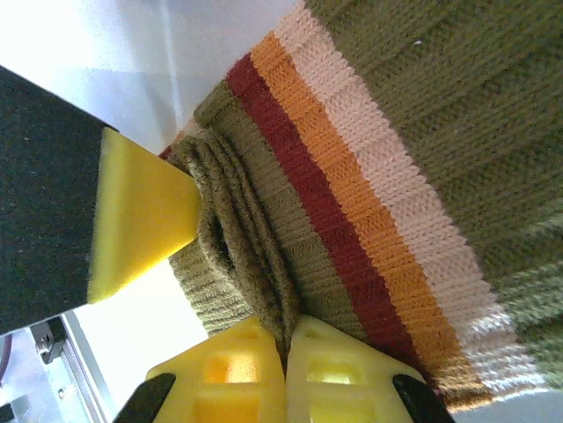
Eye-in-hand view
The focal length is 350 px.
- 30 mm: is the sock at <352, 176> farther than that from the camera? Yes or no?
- yes
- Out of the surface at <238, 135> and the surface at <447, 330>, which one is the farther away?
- the surface at <238, 135>
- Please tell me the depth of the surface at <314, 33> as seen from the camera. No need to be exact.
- 76 mm
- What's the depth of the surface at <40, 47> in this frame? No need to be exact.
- 188 mm
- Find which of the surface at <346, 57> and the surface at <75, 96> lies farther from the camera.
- the surface at <75, 96>
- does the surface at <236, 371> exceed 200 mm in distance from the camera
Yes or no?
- no
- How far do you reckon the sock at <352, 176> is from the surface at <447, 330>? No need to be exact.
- 37 mm
